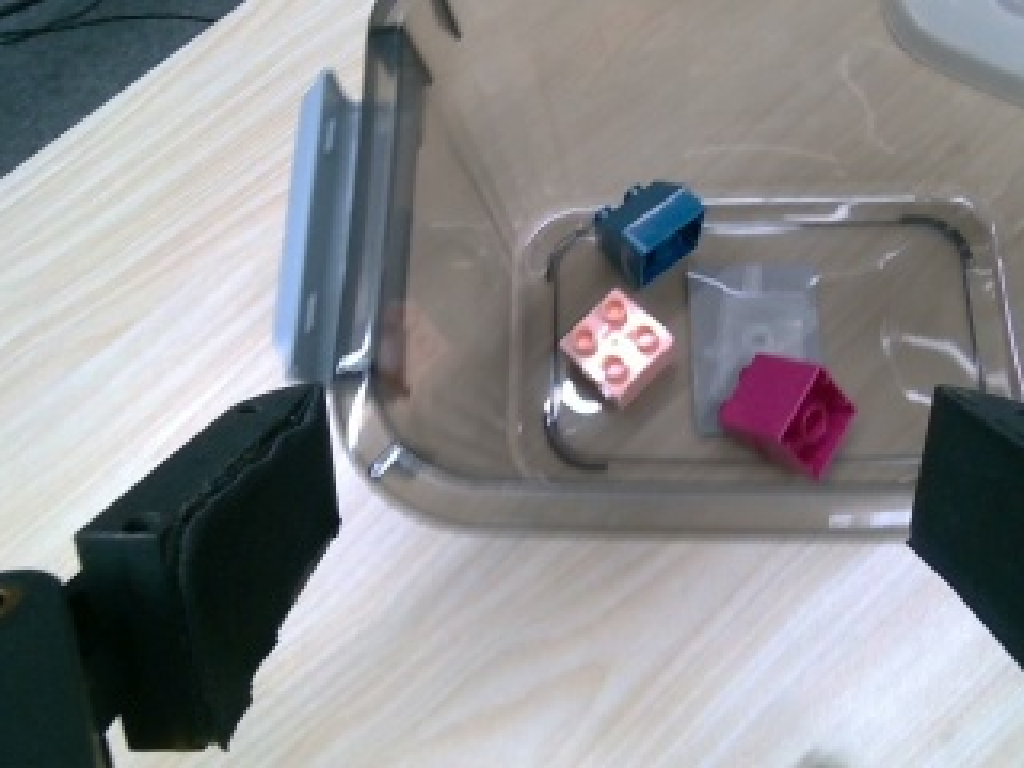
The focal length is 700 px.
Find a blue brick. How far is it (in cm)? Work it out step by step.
Location: (648, 228)
Edge pixels: (609, 260), (692, 195)
Span in the image = √((692 - 609)² + (260 - 195)²) = 105 px
Actual span ≈ 4.1 cm
Distance from the camera = focal length · actual span / span in the image = 700 · 4.1 / 105 = 27.3 cm
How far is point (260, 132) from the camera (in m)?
0.336
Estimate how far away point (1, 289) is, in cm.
32.8
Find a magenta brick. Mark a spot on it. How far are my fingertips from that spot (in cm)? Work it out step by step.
Where the fingertips would meet: at (622, 430), depth ≈ 11.4 cm
Magenta brick: at (792, 417), depth ≈ 24.1 cm
Ahead = object depth - fingertip depth = 24.1 - 11.4 = 12.7 cm
Right of the fingertips ≈ 7.0 cm
Down from the fingertips ≈ 0.4 cm
Distance = √(ahead² + right² + down²) = √(12.7² + 7.0² + 0.4²) = 14.5 cm
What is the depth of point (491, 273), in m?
0.263
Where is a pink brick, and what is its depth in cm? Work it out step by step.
Location: (619, 344)
Edge pixels: (587, 315), (650, 378)
Span in the image = √((650 - 587)² + (378 - 315)²) = 89 px
Actual span ≈ 3.4 cm
Distance from the camera = focal length · actual span / span in the image = 700 · 3.4 / 89 = 26.7 cm
